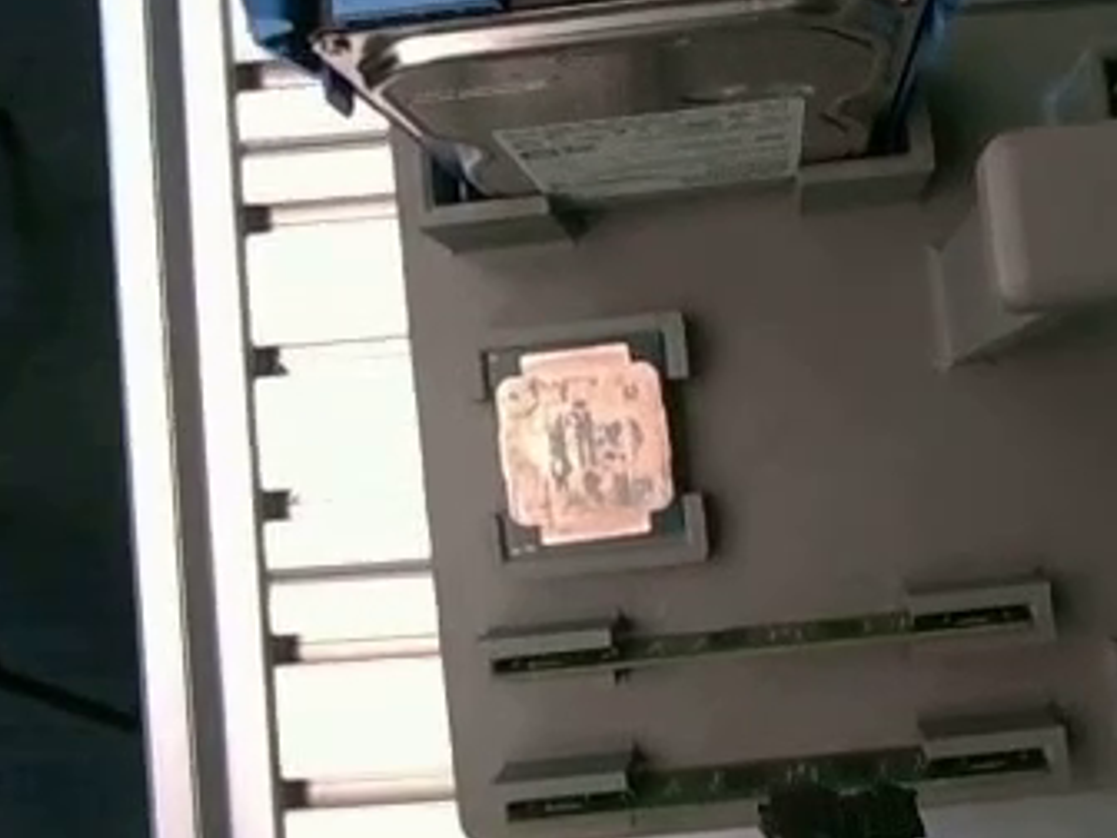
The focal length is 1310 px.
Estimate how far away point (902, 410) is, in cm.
35.0
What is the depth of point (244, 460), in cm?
36.4
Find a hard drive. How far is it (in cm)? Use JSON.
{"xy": [583, 44], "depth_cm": 21.2}
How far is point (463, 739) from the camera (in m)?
0.353
